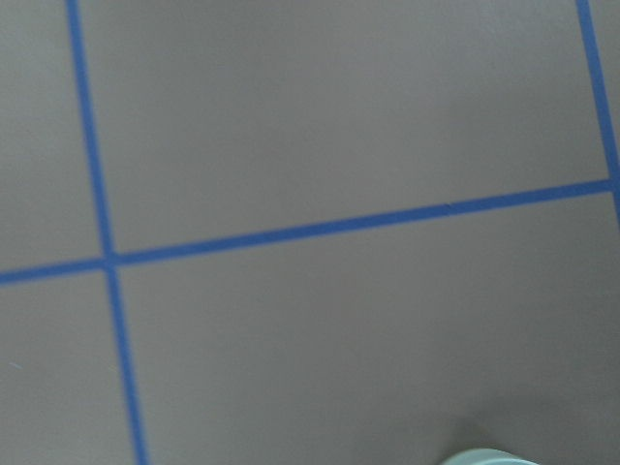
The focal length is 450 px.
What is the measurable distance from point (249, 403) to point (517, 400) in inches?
8.19

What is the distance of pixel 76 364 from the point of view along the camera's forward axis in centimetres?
35.1

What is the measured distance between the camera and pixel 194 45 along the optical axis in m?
0.355

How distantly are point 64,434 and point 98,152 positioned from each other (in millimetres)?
223

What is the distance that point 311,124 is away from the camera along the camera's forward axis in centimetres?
35.4

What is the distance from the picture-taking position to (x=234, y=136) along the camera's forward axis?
0.354m

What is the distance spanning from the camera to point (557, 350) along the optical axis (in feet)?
1.143

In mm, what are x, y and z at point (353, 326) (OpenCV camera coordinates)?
(34, 72, 350)

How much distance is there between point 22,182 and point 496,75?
38.3 cm

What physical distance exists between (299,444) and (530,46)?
1.183 feet

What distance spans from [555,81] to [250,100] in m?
0.241

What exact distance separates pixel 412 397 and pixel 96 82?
350 mm

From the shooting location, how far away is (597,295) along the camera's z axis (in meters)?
0.349

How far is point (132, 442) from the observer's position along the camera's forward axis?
35.0 cm

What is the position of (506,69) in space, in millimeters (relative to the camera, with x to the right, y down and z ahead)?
(154, -130, 353)

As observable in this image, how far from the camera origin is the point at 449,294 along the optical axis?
0.350 meters

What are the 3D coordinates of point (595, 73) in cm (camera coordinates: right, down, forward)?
(22.5, -12.7, 35.2)

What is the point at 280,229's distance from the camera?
0.352 meters
